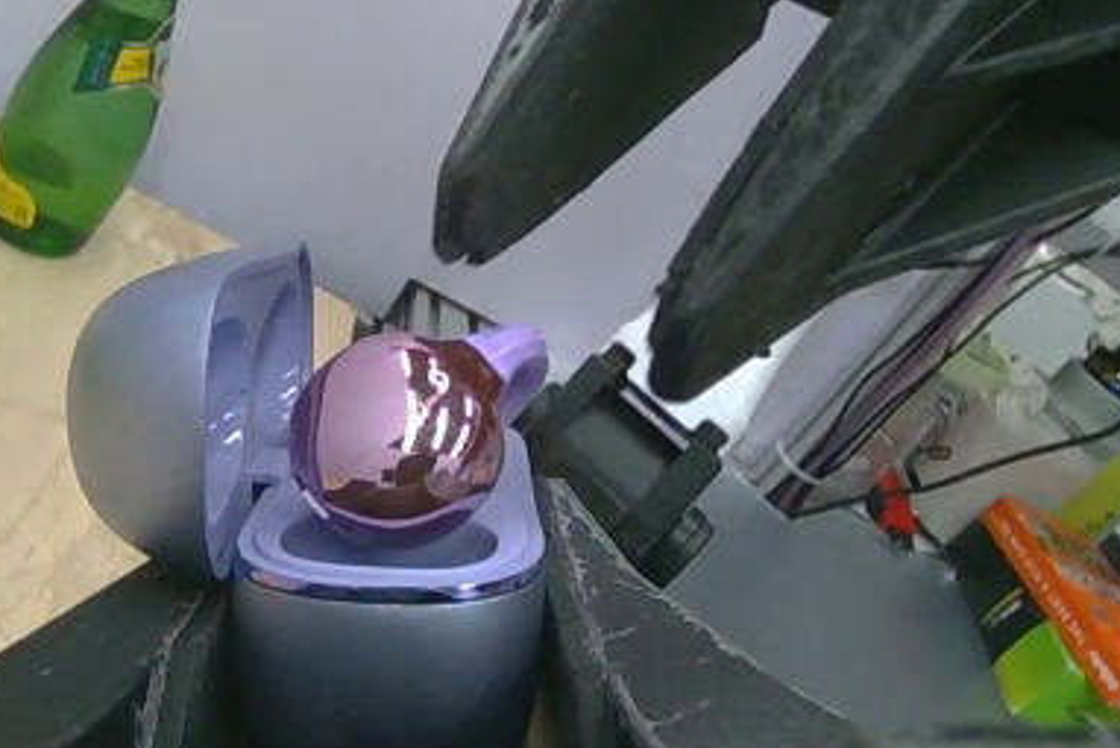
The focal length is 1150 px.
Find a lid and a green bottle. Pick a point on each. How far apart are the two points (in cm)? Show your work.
Lid: at (189, 374), depth ≈ 9.2 cm
Green bottle: at (71, 139), depth ≈ 54.0 cm
Gap in the image plane ≈ 18.6 cm
Depth gap = 54.0 - 9.2 = 44.8 cm
Distance = √(gap in the image plane² + depth gap²) = √(18.6² + 44.8²) = 48.5 cm
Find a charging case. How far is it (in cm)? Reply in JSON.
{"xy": [382, 658], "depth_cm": 9.0}
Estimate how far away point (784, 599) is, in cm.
70.5
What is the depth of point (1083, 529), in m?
0.880
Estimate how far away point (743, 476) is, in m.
0.811
